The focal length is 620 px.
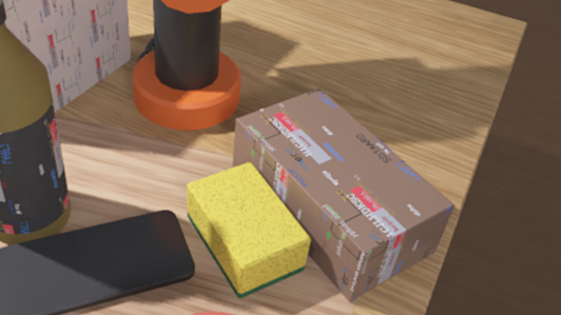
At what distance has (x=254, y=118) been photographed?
54.1cm

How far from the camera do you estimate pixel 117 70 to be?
0.672m

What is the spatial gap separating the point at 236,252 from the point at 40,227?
0.161 meters

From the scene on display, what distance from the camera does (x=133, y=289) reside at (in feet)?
1.525

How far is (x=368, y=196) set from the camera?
19.18 inches

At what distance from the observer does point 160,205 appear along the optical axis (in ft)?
1.761

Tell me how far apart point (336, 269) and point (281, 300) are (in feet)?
0.162

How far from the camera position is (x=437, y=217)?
0.486m

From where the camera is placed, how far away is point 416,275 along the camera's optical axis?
0.515 metres

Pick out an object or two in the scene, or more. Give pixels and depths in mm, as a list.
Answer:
- bottle (6, 124): 404 mm
- phone (89, 267): 473 mm

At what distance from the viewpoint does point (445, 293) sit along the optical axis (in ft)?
5.252

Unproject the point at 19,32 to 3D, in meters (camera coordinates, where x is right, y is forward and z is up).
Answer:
(-0.229, 0.519, 0.110)

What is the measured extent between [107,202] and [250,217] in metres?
0.136

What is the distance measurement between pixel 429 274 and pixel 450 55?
33.9 centimetres

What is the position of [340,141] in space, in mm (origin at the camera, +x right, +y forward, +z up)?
(50, 530, 14)
